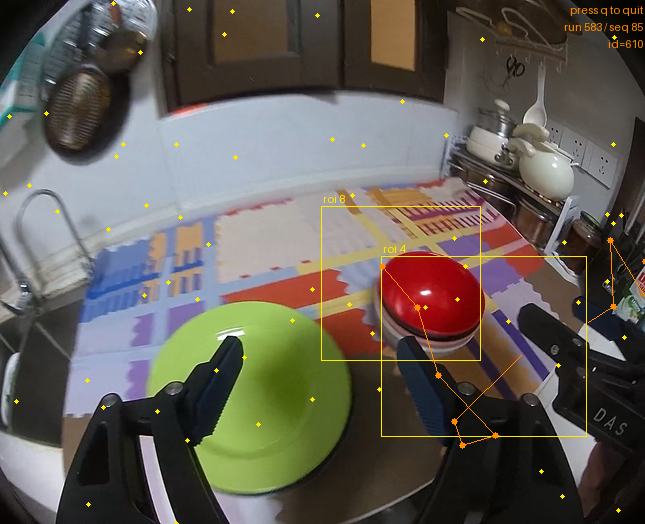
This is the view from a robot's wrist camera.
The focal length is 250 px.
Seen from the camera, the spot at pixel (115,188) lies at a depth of 14.6 inches.
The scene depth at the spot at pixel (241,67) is 13.5 inches.
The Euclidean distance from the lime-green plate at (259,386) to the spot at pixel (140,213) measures 18.1 inches.
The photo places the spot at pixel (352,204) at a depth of 21.1 inches.
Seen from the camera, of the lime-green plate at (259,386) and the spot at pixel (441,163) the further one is the spot at pixel (441,163).
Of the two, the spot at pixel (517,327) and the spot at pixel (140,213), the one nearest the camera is the spot at pixel (517,327).
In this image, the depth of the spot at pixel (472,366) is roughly 10.0 inches.
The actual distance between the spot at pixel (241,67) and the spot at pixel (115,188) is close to 14.1 inches.
